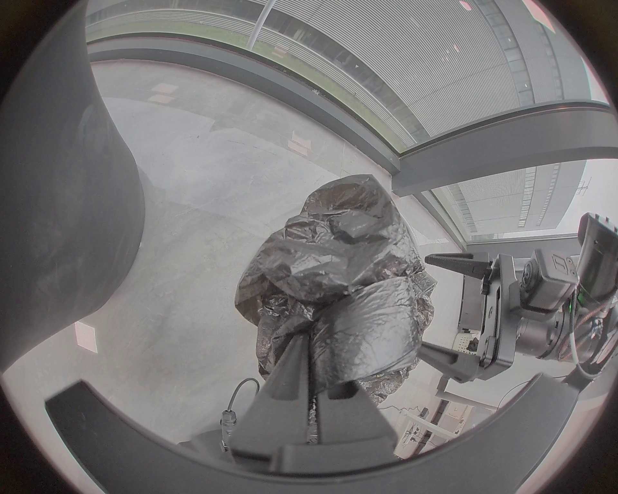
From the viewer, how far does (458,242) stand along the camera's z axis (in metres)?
1.23

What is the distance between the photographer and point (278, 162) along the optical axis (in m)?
0.36

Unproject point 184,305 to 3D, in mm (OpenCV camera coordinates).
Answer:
(-229, 106, 252)

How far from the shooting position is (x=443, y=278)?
950 millimetres

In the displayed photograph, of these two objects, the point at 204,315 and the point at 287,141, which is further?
the point at 287,141

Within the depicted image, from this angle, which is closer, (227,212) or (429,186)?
(227,212)

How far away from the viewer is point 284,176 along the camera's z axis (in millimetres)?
364

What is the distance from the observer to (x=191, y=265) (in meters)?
0.26

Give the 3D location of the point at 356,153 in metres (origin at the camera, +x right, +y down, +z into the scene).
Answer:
(0.154, -0.310, 0.497)

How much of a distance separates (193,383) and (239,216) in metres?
0.36

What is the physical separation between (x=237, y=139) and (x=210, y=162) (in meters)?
0.08

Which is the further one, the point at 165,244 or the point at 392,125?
the point at 392,125

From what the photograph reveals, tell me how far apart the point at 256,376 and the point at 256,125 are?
57.6 cm

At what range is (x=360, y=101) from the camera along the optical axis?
40.8 cm

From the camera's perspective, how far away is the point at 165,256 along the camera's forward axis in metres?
0.24

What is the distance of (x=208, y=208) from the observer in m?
0.28

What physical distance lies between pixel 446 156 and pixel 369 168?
0.901 feet

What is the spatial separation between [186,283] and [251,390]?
283mm

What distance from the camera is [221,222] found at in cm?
29.6

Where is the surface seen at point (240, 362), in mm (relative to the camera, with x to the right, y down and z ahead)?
(-147, 242, 294)

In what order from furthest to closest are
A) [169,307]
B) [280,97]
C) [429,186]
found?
1. [429,186]
2. [280,97]
3. [169,307]

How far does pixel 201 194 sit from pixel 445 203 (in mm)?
1206

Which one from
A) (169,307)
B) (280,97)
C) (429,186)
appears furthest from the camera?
(429,186)
